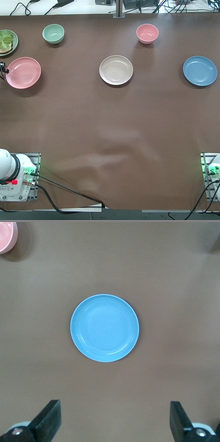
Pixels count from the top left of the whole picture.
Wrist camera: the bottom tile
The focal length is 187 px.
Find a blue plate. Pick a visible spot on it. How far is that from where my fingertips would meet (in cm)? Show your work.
Where the fingertips would meet: at (117, 405), depth ≈ 16.4 cm
Blue plate: at (105, 327), depth ≈ 55.6 cm
Forward = object depth - fingertip depth = 55.6 - 16.4 = 39.2 cm
Right of the fingertips ≈ -6.1 cm
Down from the fingertips ≈ -9.0 cm
Straight-line distance = √(forward² + right² + down²) = √(39.2² + (-6.1)² + (-9.0)²) = 40.7 cm
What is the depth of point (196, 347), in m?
0.566
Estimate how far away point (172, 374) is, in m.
0.585
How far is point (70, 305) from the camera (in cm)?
55.2
